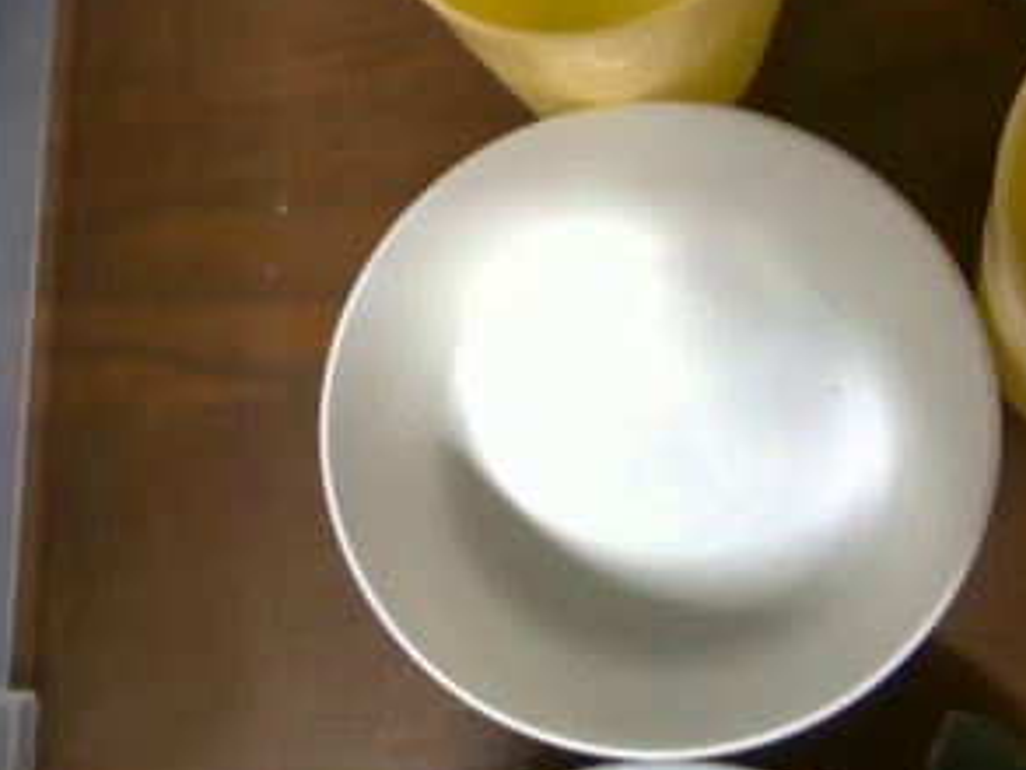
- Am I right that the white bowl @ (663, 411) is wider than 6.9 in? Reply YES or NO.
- NO
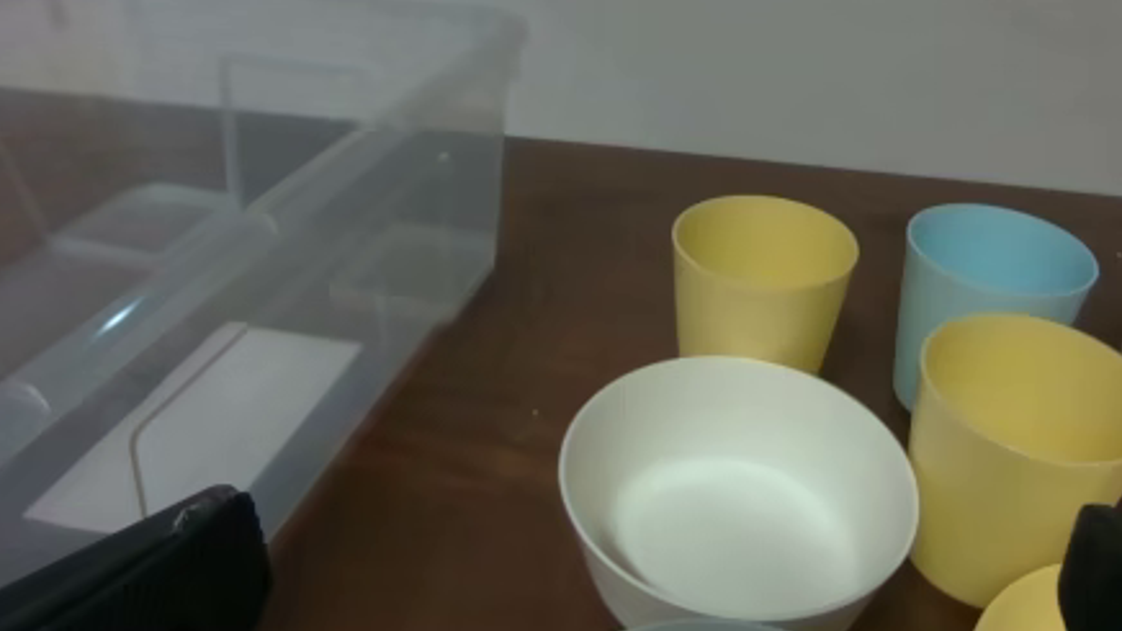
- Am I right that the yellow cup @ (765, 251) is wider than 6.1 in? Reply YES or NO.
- NO
